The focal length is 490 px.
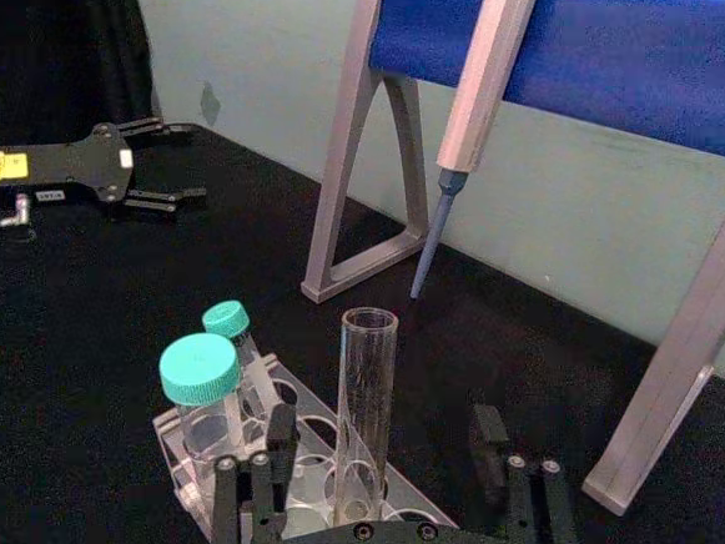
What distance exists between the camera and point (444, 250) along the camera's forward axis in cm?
54.3

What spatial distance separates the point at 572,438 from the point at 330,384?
17.6 centimetres

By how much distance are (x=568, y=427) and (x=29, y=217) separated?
1.349 ft

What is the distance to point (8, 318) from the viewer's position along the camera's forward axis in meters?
0.429

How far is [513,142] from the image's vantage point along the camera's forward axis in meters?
0.450

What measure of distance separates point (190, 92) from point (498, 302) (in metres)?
0.679

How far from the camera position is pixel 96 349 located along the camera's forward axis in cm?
39.9

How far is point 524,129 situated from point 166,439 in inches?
14.75

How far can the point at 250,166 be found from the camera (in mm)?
719

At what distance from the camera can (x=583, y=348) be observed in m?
0.414

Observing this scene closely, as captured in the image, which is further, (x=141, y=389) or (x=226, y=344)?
(x=141, y=389)

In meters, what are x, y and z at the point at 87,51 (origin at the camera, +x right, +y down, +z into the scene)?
(-0.500, -0.402, 0.882)

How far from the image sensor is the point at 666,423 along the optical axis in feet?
0.871

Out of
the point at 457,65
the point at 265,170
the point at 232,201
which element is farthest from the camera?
the point at 265,170

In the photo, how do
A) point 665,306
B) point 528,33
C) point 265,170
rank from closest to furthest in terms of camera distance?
point 528,33 < point 665,306 < point 265,170

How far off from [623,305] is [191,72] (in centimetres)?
75.0

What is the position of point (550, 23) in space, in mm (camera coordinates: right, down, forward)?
(107, -141, 275)

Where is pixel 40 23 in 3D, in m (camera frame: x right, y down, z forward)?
(-0.554, -0.429, 0.833)

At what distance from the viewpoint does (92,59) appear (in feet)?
2.903

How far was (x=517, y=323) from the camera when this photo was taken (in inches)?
17.33

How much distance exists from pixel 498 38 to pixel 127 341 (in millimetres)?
358

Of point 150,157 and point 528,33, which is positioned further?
point 150,157
